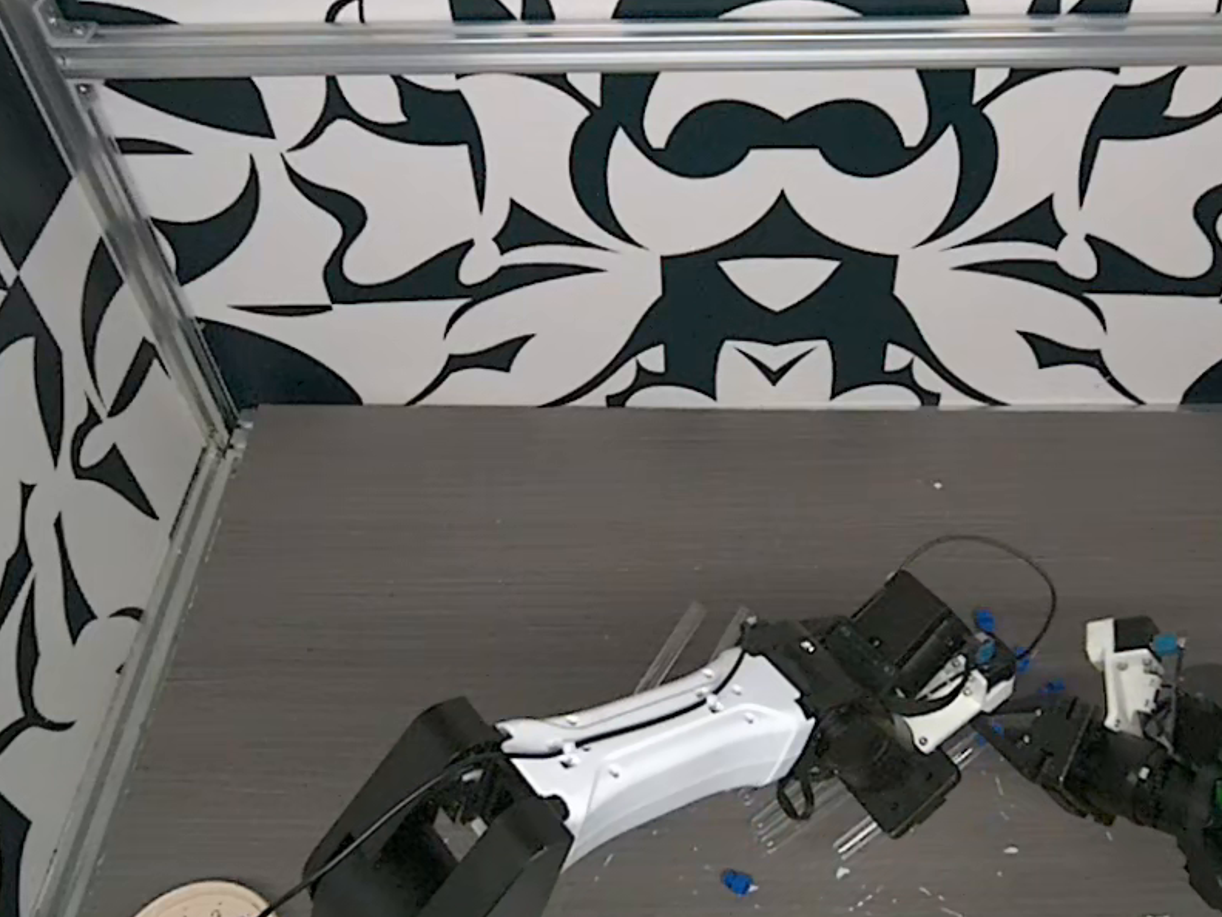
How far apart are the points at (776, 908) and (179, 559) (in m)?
0.710
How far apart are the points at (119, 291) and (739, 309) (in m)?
0.596
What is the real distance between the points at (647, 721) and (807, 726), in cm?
10.1
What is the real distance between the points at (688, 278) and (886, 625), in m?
0.566
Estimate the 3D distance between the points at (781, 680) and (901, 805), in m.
0.200
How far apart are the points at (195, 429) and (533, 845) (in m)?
0.960
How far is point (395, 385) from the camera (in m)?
1.267
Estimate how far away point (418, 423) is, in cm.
126.4
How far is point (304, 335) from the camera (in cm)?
121.7
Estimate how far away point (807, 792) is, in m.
0.741
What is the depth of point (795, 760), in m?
0.639
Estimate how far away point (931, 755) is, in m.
0.794
